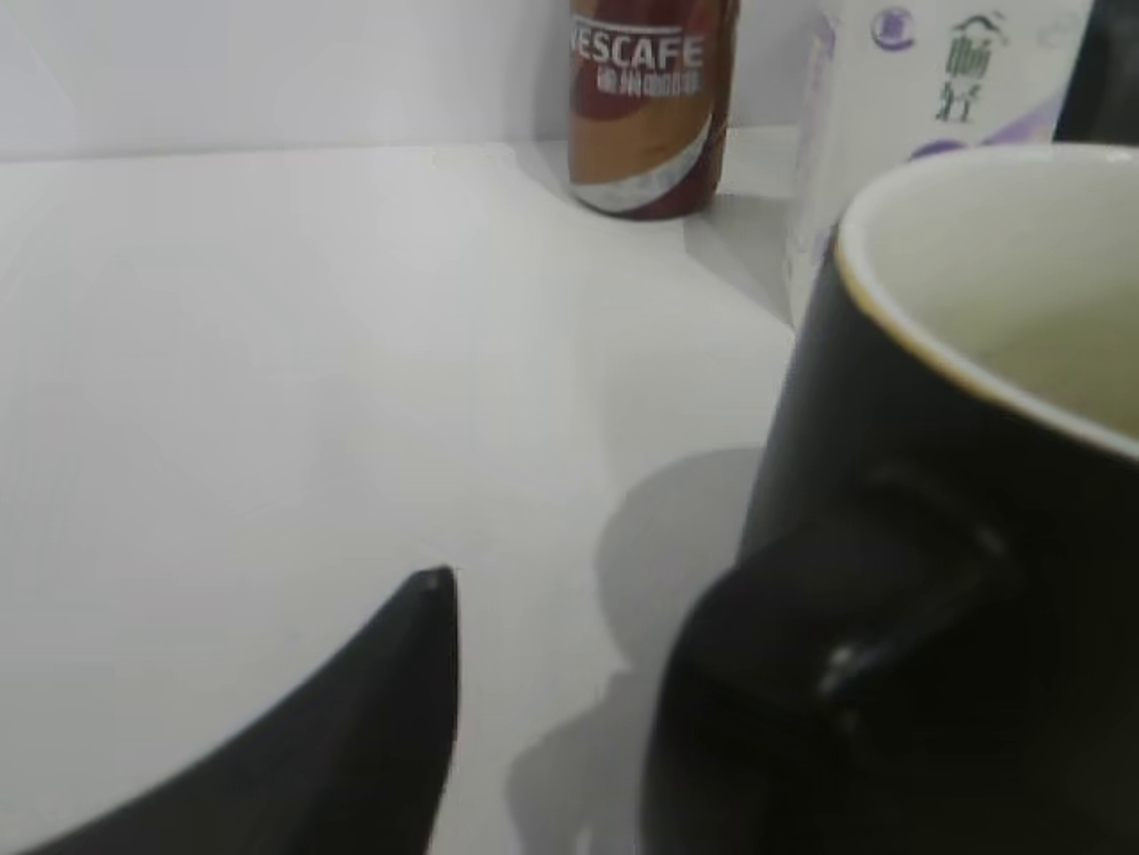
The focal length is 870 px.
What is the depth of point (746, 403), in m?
0.221
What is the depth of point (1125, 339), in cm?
13.3
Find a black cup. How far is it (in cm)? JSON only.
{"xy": [908, 675], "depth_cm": 8.4}
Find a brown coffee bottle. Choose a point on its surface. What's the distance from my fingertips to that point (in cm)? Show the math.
Where the fingertips would meet: pixel (589, 656), depth ≈ 12.0 cm
Brown coffee bottle: pixel (654, 61), depth ≈ 27.6 cm
Ahead = object depth - fingertip depth = 27.6 - 12.0 = 15.6 cm
Right of the fingertips ≈ 2.4 cm
Down from the fingertips ≈ -14.1 cm
Total distance = √(ahead² + right² + down²) = √(15.6² + 2.4² + (-14.1)²) = 21.2 cm
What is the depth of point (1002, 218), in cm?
12.7
